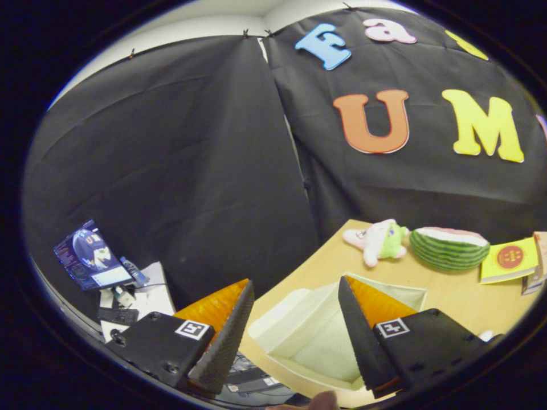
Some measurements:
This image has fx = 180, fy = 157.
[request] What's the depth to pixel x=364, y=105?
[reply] 561 millimeters
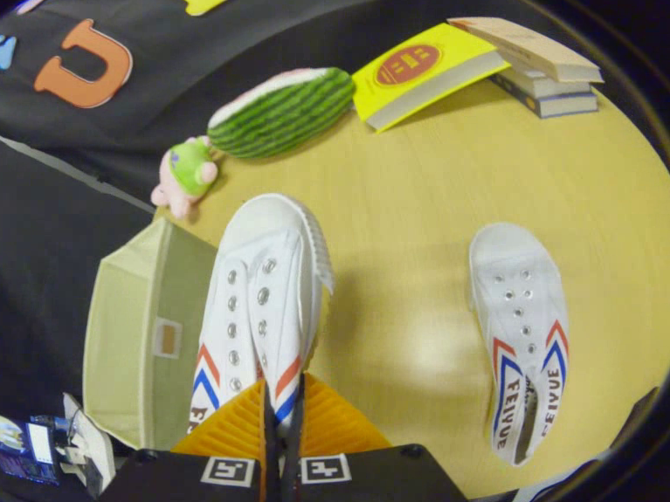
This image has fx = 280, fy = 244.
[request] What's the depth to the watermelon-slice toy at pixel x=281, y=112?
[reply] 390 millimeters
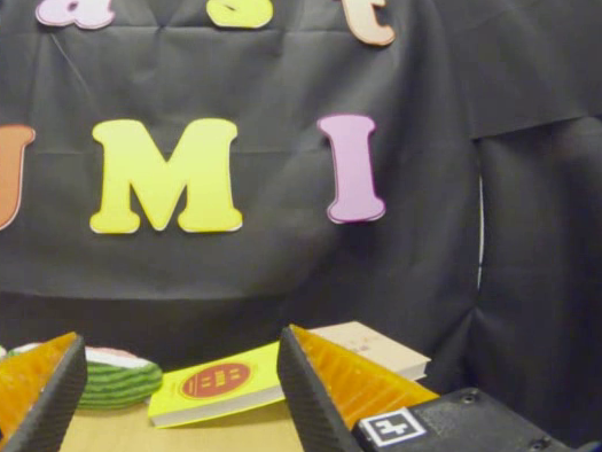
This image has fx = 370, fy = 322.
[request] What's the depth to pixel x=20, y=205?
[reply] 663 millimeters
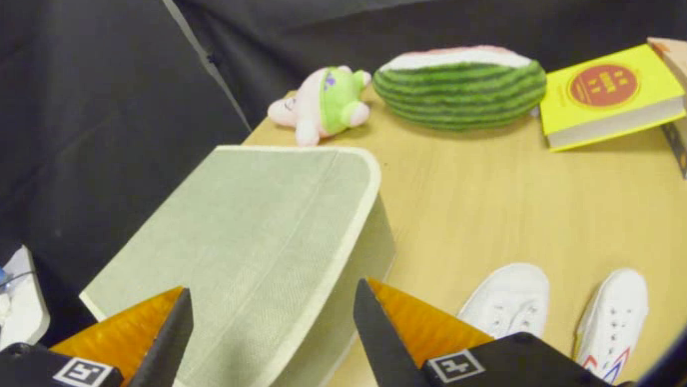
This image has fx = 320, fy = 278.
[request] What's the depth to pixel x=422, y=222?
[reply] 434 millimeters
